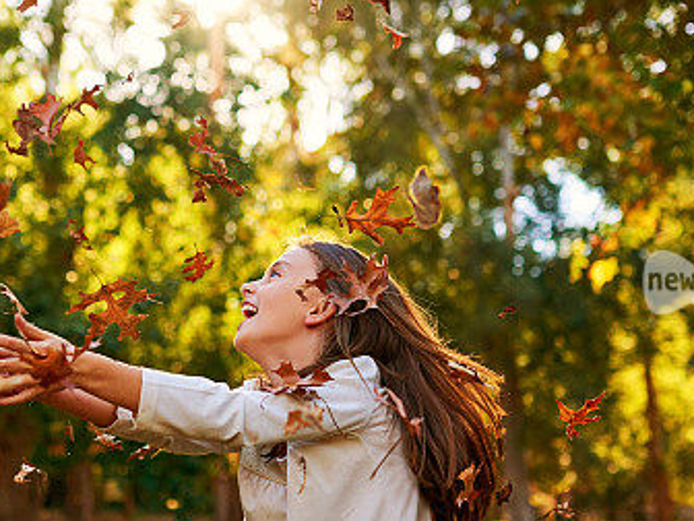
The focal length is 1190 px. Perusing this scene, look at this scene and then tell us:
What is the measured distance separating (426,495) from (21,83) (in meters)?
21.4

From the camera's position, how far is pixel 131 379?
2.52m

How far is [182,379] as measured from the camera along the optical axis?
2522 millimetres

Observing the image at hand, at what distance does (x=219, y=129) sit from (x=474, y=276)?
5.32 meters

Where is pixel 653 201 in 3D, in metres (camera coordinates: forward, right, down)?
(10.18, 2.55, -0.49)

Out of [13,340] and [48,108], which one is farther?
[48,108]

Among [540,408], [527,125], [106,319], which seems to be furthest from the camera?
[540,408]

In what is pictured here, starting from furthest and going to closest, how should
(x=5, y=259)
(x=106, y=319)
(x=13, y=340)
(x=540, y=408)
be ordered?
(x=540, y=408) > (x=5, y=259) > (x=106, y=319) > (x=13, y=340)

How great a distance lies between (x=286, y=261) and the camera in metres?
3.15

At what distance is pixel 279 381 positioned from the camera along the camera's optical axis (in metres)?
2.95

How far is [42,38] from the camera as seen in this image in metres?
21.5

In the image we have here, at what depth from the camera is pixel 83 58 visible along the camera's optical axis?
74.6 ft

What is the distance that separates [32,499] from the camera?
2640 centimetres

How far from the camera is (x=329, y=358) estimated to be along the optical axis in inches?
122

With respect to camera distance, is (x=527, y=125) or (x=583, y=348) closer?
(x=527, y=125)

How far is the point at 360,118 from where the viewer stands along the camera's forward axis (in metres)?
23.8

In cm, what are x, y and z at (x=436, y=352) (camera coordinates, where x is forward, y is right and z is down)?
(320, 24, 25)

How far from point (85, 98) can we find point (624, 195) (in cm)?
781

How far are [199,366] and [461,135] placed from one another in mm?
6748

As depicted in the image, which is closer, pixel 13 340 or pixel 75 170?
pixel 13 340

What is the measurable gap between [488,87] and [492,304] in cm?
1233

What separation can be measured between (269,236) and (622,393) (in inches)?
645

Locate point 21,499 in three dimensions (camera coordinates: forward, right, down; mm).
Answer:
(26895, -7458, 5468)
